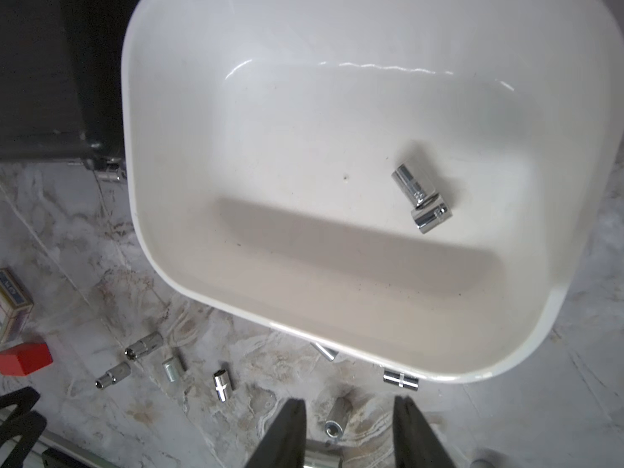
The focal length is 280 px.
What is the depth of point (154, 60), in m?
0.168
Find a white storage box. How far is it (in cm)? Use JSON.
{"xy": [135, 131], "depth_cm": 17.2}
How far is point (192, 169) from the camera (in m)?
0.212
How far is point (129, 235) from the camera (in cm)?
28.5
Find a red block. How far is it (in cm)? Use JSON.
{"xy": [24, 358], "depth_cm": 36.1}
